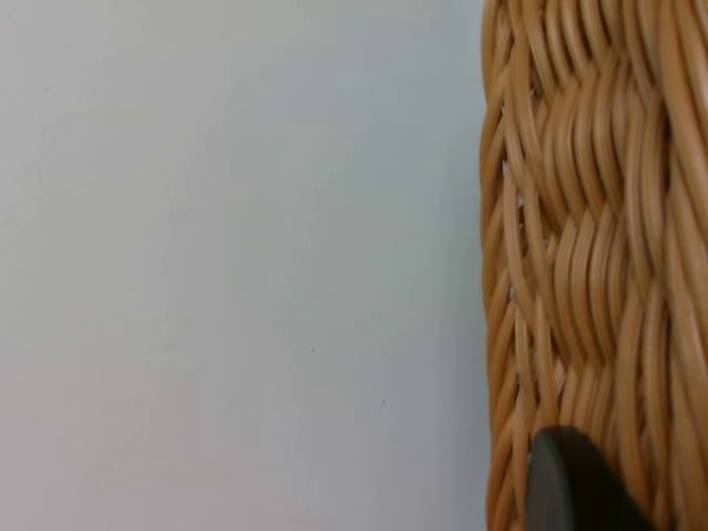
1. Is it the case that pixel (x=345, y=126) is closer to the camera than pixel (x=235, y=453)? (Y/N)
N
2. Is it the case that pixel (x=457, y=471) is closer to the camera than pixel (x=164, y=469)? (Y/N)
N
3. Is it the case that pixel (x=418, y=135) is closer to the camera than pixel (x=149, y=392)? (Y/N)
N
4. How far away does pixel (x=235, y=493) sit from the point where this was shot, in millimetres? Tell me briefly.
About 256 millimetres from the camera.
